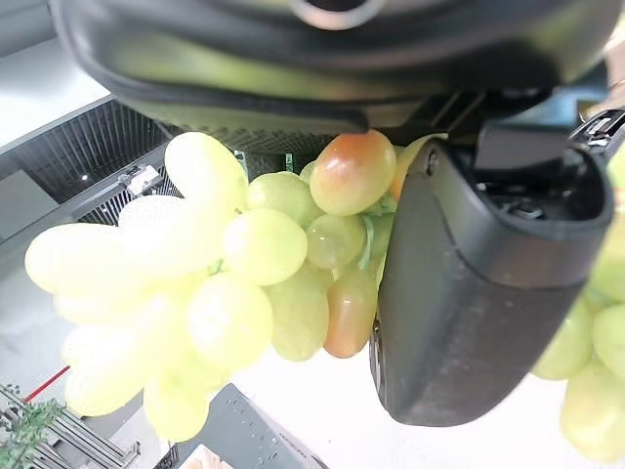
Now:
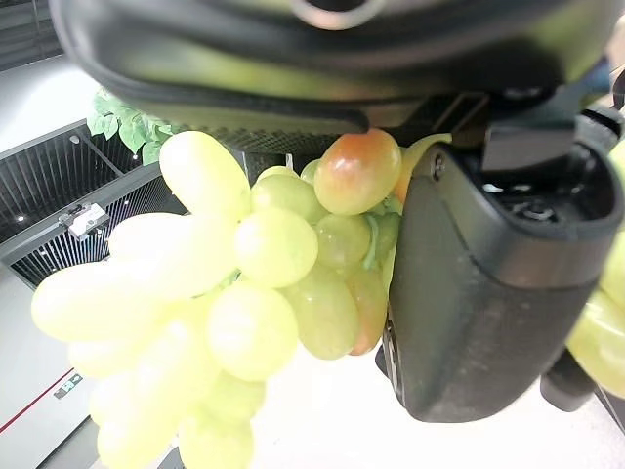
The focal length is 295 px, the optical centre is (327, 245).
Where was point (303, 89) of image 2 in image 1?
on the gripper
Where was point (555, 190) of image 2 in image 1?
on the gripper
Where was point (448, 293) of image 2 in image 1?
moved
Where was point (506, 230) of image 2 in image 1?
on the gripper
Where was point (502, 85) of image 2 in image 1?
on the gripper
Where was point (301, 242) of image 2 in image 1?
moved
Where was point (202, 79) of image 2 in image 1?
on the gripper
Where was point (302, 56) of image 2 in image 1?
on the gripper
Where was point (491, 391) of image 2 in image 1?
on the gripper
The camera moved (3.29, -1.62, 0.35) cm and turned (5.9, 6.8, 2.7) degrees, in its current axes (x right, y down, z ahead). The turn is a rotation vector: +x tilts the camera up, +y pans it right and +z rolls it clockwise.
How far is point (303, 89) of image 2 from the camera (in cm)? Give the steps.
Match in image 1: it moves with the camera, so can't triangulate
Depth ≈ 5.1 cm
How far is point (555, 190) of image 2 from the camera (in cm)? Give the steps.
Match in image 1: it moves with the camera, so can't triangulate
Depth ≈ 5.8 cm
